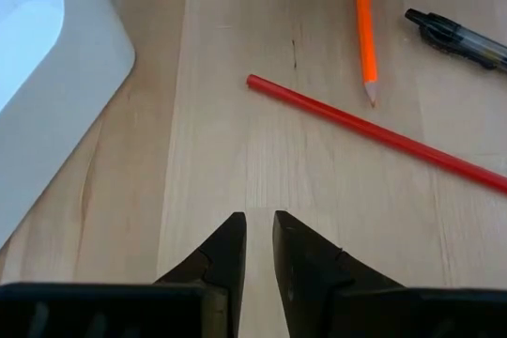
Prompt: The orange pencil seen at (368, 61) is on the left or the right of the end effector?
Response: That's right.

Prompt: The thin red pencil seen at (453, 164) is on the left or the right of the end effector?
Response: That's right.

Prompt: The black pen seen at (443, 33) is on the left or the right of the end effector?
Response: That's right.

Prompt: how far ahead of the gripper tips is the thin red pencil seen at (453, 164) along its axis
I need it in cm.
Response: 4.7 cm or so.

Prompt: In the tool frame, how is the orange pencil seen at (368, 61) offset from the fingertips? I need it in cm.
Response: Shift 6.7 cm to the right, 5.6 cm up and 8.8 cm forward.

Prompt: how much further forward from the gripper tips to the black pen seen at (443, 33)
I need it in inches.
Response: About 3.4 in.

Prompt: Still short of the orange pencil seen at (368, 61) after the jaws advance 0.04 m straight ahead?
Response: yes

